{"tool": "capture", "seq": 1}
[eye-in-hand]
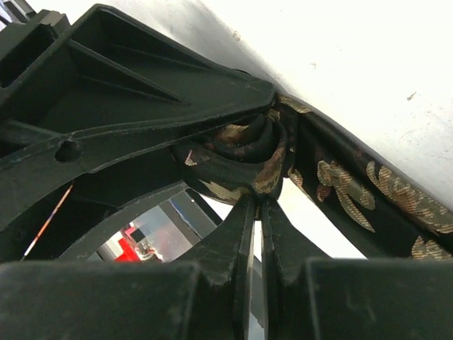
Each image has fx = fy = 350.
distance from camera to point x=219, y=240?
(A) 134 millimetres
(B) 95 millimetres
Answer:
B
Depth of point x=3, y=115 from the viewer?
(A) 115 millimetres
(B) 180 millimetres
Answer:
A
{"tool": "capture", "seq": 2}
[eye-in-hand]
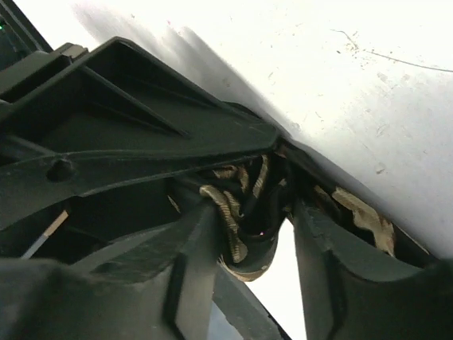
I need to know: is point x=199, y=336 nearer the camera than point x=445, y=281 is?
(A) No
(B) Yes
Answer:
A
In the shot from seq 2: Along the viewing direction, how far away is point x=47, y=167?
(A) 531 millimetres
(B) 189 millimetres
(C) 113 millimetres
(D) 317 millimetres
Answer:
C
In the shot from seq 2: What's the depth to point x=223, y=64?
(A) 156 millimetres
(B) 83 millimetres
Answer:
A
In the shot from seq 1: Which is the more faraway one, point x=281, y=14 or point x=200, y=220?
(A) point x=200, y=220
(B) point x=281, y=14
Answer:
A
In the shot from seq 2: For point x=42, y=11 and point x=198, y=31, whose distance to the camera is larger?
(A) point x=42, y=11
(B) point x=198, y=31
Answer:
A
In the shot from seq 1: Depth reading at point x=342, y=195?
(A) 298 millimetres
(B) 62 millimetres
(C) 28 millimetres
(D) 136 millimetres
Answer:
D
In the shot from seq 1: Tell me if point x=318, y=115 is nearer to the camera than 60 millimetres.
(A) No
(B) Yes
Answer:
A
